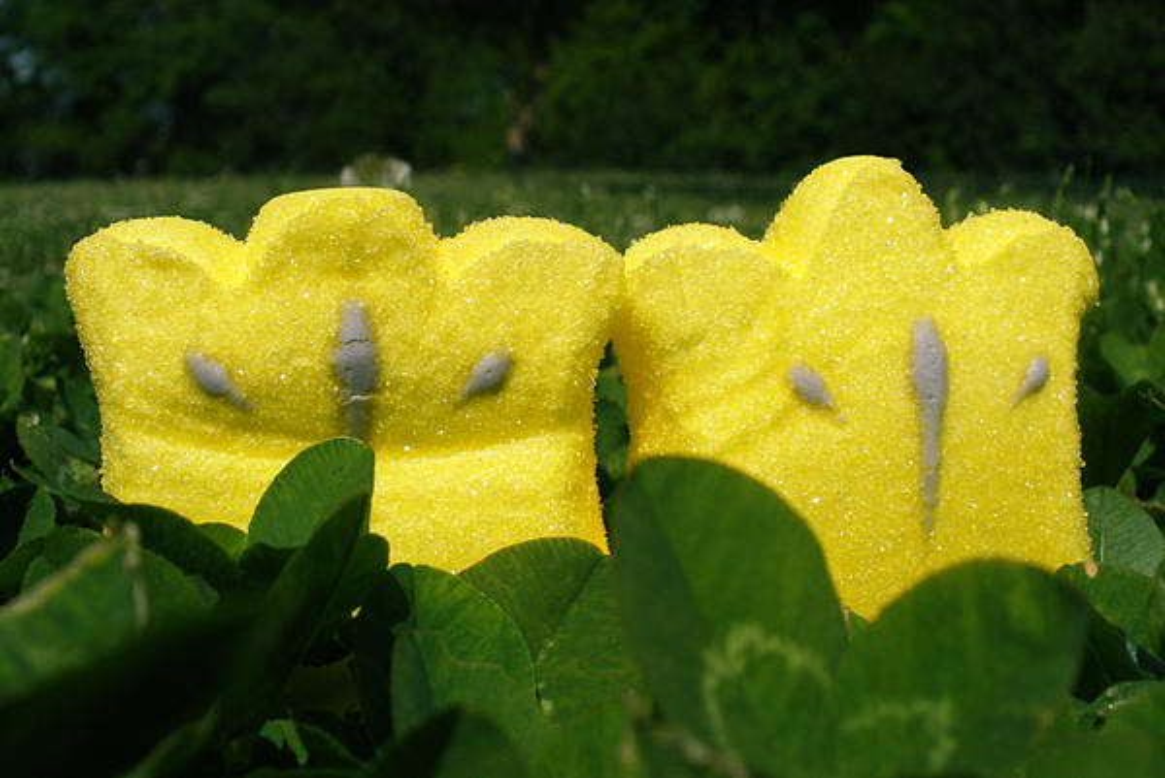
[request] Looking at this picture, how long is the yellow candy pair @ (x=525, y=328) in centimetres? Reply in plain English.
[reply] Best guess, 8 centimetres.
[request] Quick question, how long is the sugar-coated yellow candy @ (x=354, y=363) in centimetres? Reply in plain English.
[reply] It's about 4 centimetres long.
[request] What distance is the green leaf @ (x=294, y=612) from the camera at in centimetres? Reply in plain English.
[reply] Estimated at 10 centimetres.
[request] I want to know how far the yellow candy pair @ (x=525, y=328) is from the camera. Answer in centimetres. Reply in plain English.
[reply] 14 centimetres from the camera.
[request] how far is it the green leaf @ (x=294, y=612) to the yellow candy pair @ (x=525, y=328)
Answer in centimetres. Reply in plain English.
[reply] The distance is about 4 centimetres.
